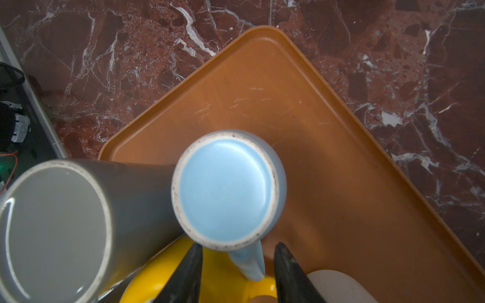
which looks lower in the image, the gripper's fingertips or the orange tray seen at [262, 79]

The gripper's fingertips are lower in the image.

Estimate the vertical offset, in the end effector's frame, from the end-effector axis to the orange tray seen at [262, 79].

In the gripper's frame, the vertical correction needed to align with the orange tray seen at [262, 79] is 69 millimeters up.

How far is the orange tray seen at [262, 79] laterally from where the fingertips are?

About 34 millimeters to the right.

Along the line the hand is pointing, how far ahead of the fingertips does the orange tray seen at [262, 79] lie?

The orange tray seen at [262, 79] is 156 millimeters ahead.

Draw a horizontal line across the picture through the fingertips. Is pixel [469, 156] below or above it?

In the picture, pixel [469, 156] is above the fingertips.

